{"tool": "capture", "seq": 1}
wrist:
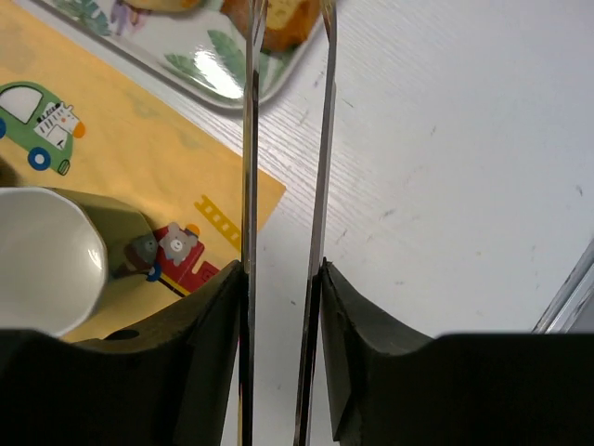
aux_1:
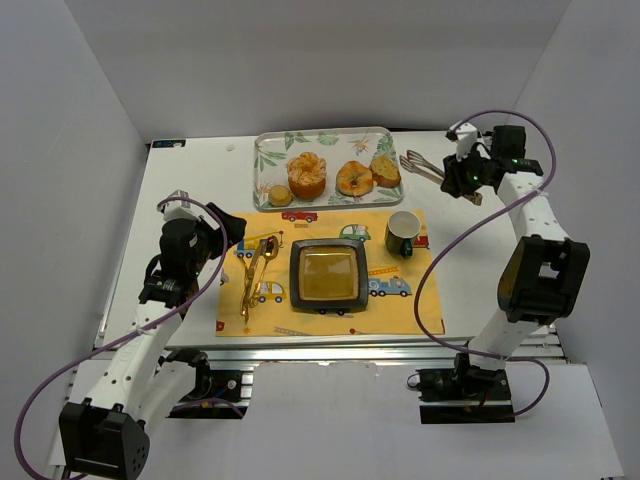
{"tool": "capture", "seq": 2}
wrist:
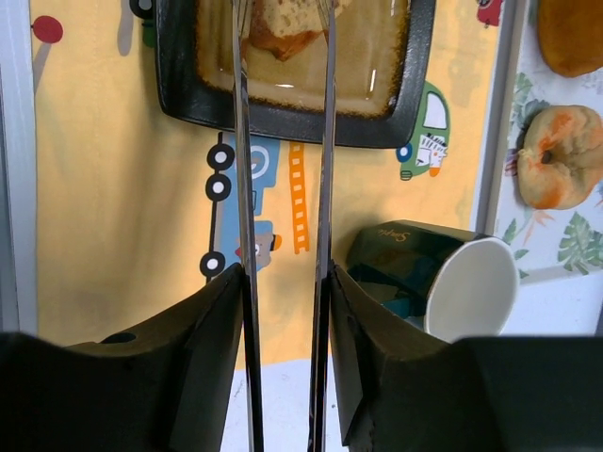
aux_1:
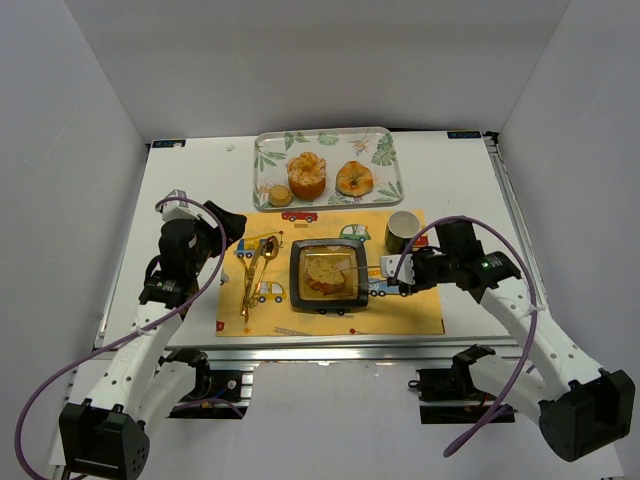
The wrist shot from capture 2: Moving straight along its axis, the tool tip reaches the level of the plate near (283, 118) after 135 mm.
